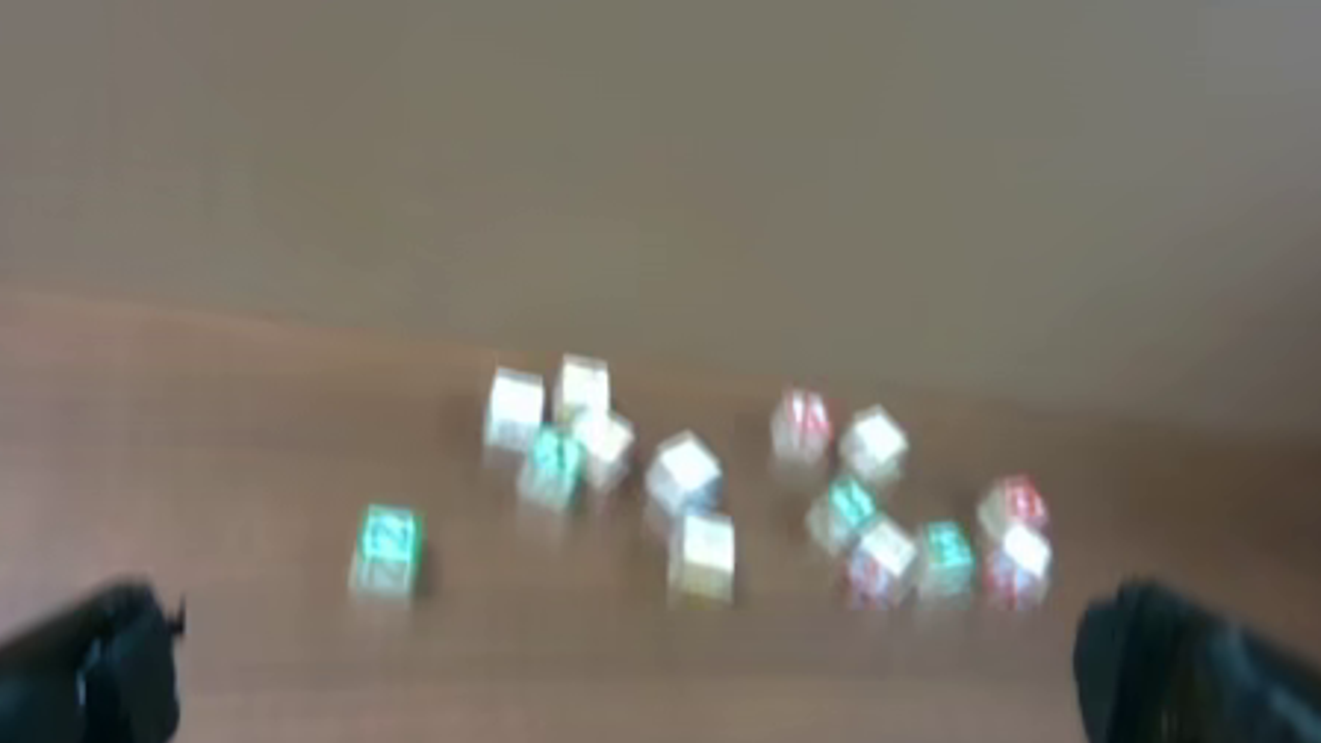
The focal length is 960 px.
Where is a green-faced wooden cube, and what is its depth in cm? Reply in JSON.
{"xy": [387, 558], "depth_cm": 47.4}
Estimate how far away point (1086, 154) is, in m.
0.611
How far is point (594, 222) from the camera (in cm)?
59.3
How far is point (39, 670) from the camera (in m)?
0.074
